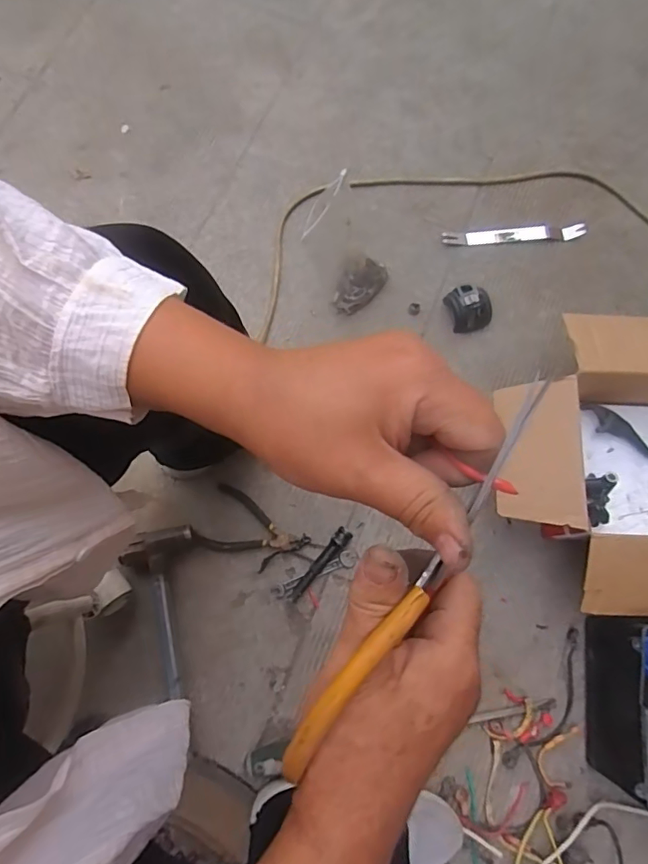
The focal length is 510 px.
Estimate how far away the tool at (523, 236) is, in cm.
90.2
